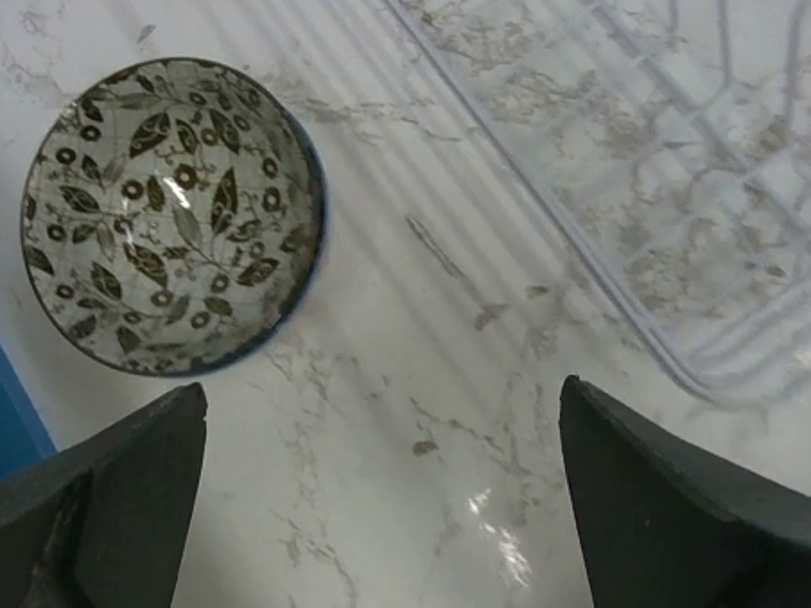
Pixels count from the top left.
- With pixel x increasing to the right, is the rack @ column 707, row 65's x-coordinate minus the image centre's x positive or negative?
= positive
- To move the rack @ column 707, row 65 closer to the middle of the picture, which way would it have to go, right or left?
= left
